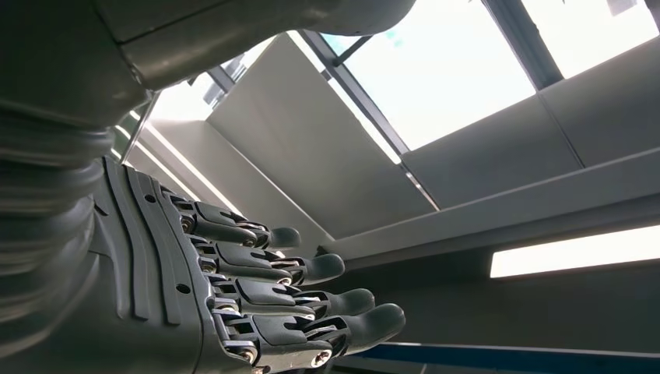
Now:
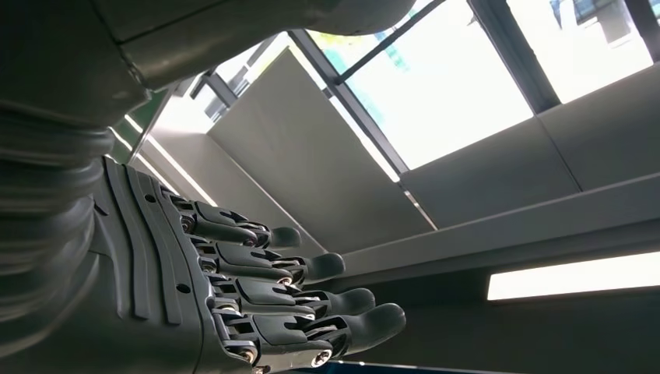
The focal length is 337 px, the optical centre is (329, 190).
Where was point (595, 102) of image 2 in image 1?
[599, 76]
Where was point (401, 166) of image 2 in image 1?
[401, 147]
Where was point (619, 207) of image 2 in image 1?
[622, 183]
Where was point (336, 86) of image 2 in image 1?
[335, 68]
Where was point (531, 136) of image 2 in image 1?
[533, 113]
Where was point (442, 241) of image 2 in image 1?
[445, 221]
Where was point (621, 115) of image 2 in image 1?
[625, 89]
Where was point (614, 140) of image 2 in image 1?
[618, 115]
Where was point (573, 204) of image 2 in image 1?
[576, 181]
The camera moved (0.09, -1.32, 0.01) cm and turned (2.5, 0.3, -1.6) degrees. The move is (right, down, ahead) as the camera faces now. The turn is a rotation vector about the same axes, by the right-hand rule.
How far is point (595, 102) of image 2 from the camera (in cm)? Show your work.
Same point in image 1: (599, 76)
Lens distortion: small
With the camera's turn undone = (599, 76) rotated by (-2.5, -0.3, 1.6) degrees = (595, 100)
Disparity in y = 100 - 102 = -2 px, too small to triangulate
Depth by eye ≈ 220.9 cm
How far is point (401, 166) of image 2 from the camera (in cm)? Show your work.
Same point in image 1: (401, 147)
Lens distortion: small
With the camera's turn undone = (401, 147) rotated by (-2.5, -0.3, 1.6) degrees = (400, 164)
Disparity in y = 164 - 166 = -2 px, too small to triangulate
Depth by eye ≈ 335.4 cm
